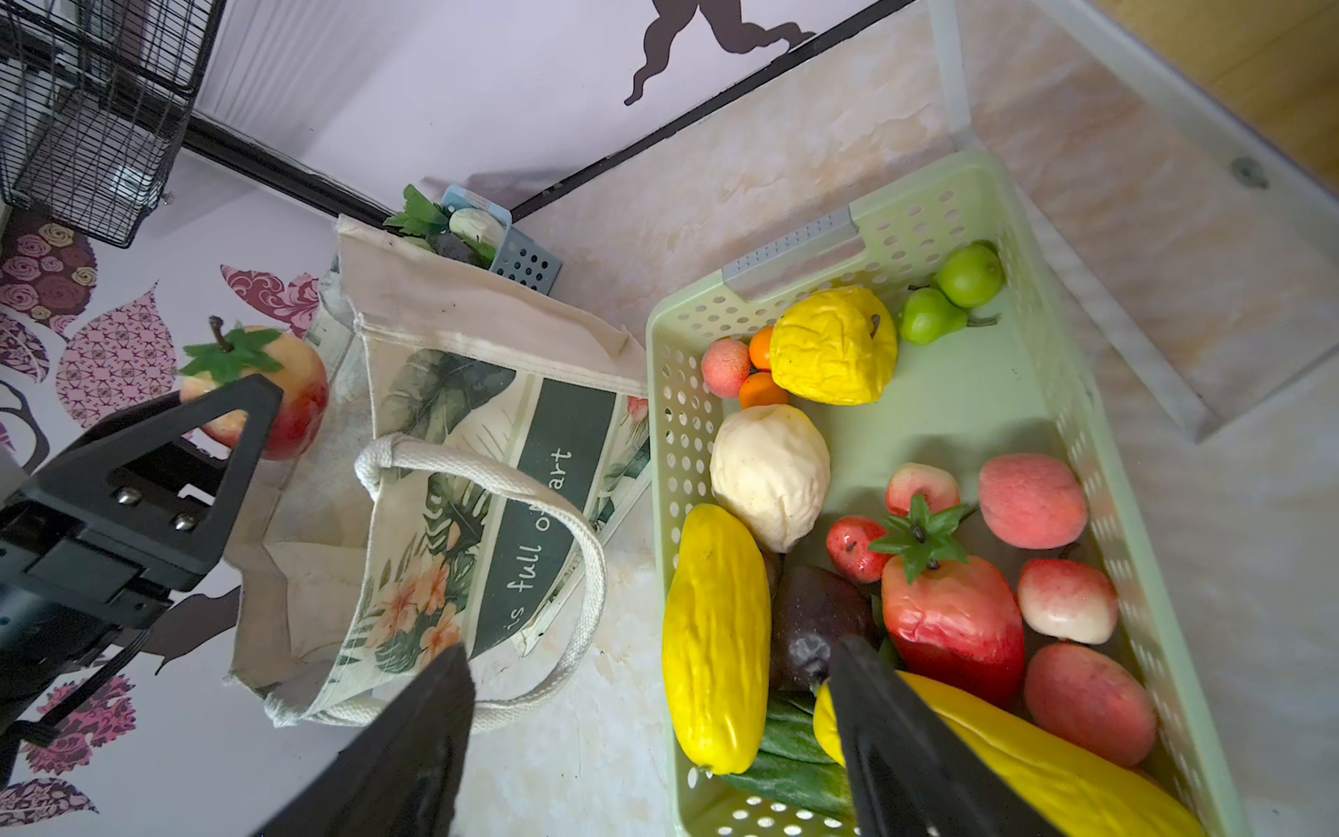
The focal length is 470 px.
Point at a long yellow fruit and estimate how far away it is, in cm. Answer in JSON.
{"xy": [718, 605], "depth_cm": 23.9}
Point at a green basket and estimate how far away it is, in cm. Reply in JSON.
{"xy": [987, 393], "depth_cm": 25.9}
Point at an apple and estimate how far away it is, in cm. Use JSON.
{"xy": [853, 530], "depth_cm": 26.0}
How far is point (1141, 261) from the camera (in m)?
0.232
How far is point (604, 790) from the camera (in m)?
0.369
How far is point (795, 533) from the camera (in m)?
0.282
